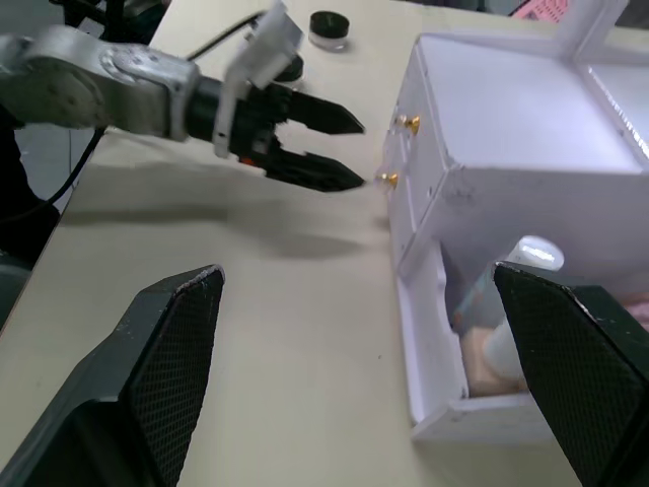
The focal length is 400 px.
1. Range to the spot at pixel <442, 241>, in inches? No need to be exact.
10 in
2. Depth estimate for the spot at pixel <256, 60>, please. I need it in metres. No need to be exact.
0.26 m
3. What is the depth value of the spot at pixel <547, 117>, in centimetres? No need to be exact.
26 cm
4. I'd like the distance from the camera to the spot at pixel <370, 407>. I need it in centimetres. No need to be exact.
25 cm
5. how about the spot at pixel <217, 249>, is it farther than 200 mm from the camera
Yes
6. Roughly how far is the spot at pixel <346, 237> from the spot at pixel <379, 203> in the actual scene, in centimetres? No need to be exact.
5 cm
